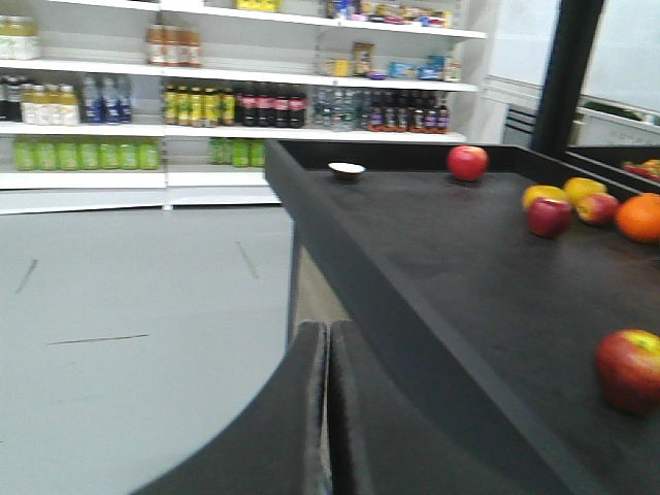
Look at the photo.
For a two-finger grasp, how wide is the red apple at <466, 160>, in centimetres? about 10.0cm
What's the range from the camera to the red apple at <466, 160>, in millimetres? about 1272mm
